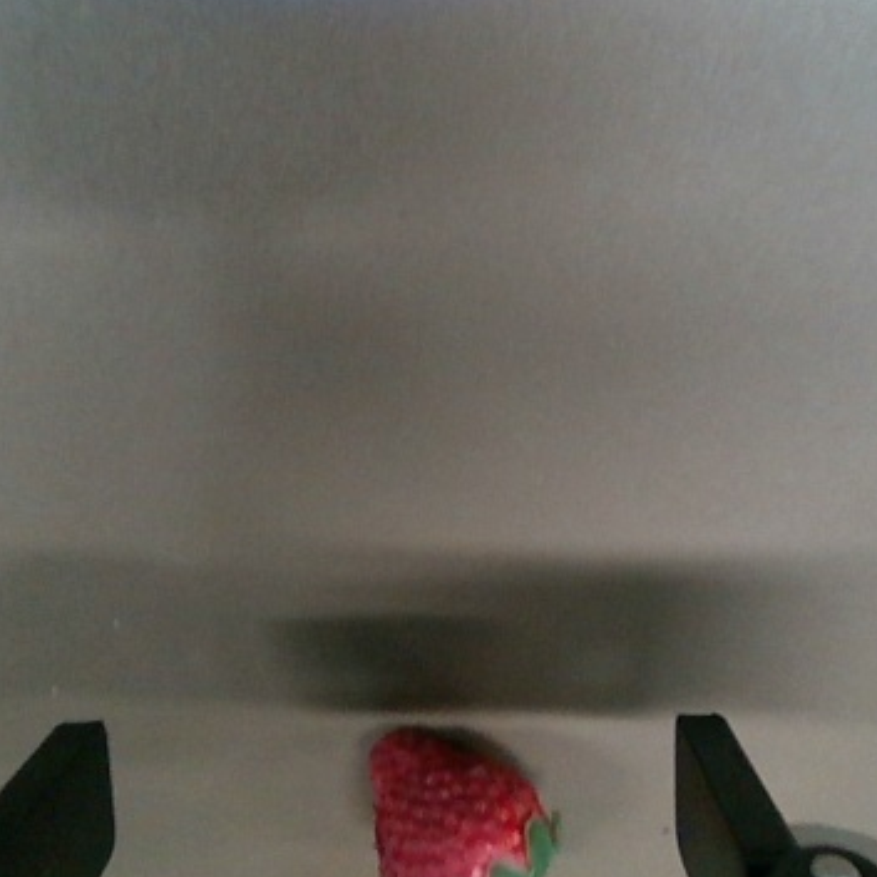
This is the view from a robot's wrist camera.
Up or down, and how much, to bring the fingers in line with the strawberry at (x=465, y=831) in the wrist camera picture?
1.6 centimeters down.
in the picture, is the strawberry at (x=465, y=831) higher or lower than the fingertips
In the picture, the strawberry at (x=465, y=831) appears lower than the fingertips.
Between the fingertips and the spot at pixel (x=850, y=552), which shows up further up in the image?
The spot at pixel (x=850, y=552) is further up in the image.
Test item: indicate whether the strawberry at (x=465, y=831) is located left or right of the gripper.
That's right.
